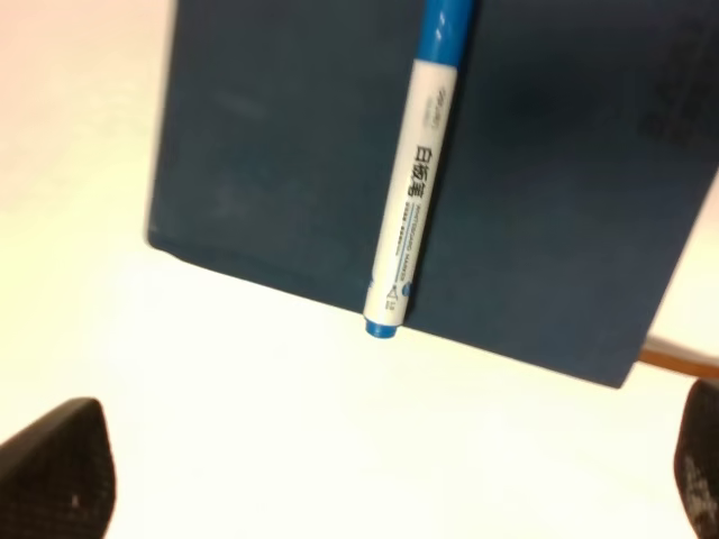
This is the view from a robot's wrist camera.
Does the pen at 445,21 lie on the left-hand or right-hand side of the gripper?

Right.

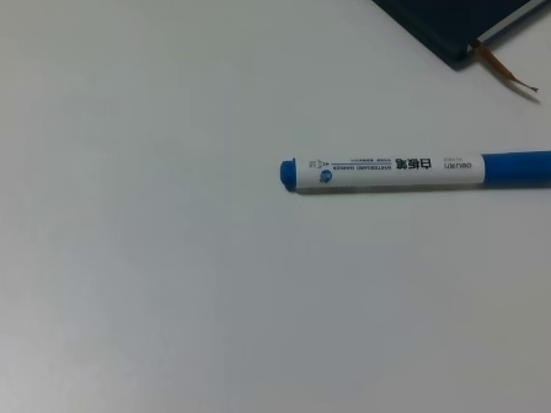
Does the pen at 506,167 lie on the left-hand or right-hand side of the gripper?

Right.

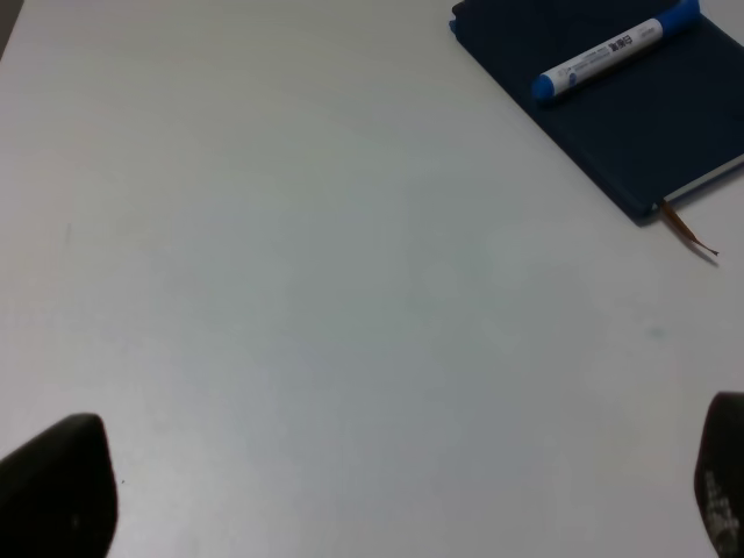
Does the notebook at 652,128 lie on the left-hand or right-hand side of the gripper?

Right.

